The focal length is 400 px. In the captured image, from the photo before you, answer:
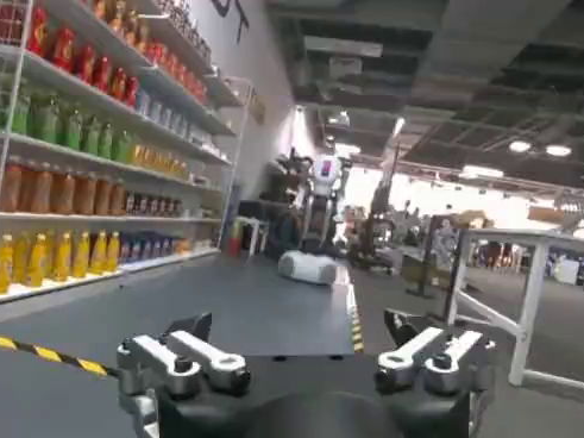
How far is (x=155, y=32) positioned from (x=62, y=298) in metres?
1.69

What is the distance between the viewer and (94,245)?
2.26 m

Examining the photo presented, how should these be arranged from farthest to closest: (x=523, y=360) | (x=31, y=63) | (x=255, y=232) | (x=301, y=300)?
(x=255, y=232), (x=301, y=300), (x=523, y=360), (x=31, y=63)

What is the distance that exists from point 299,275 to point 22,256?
104.59 inches

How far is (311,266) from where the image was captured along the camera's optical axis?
3999mm

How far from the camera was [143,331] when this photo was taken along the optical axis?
179.2 centimetres

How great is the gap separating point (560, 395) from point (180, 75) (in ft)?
9.73

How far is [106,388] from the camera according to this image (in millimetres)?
1200

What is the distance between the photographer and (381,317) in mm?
3060

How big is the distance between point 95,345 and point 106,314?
448 millimetres

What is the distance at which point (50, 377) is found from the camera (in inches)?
47.50

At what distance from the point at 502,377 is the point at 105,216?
2346mm

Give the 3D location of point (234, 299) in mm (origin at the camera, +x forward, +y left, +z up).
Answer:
(2789, 409, -571)

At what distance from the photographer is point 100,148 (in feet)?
7.01

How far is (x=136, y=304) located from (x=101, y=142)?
0.93 meters

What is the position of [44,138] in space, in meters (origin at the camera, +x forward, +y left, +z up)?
(1.686, 1.079, 0.349)

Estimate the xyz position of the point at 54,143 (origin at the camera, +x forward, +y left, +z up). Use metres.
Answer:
(1.739, 1.070, 0.339)

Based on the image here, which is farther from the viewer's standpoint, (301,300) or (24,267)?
(301,300)

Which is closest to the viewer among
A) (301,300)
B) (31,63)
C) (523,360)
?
(31,63)

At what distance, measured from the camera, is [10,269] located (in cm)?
161.1

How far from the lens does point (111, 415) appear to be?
1056 millimetres

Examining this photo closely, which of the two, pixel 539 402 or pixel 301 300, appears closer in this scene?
pixel 539 402

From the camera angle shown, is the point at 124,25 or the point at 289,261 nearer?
the point at 124,25
